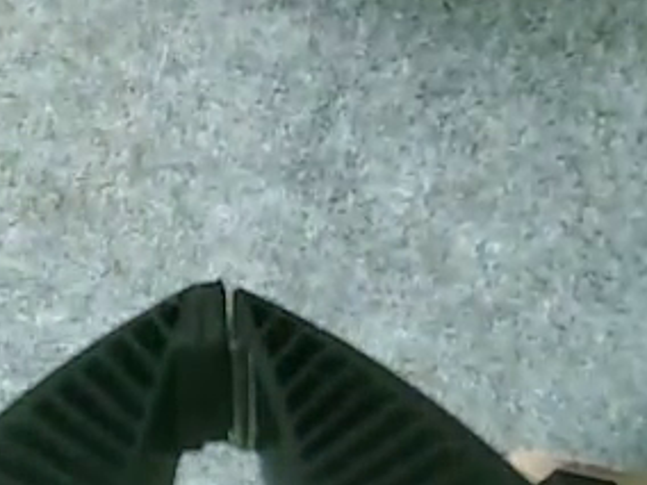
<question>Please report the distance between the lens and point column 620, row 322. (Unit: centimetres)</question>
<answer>19.9</answer>
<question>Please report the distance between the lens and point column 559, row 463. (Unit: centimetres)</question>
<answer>21.4</answer>
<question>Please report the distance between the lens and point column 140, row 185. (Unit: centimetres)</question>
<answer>18.9</answer>
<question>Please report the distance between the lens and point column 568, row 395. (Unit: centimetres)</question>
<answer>20.5</answer>
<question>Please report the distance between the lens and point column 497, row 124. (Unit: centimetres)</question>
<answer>18.3</answer>
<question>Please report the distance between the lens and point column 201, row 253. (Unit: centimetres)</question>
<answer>19.5</answer>
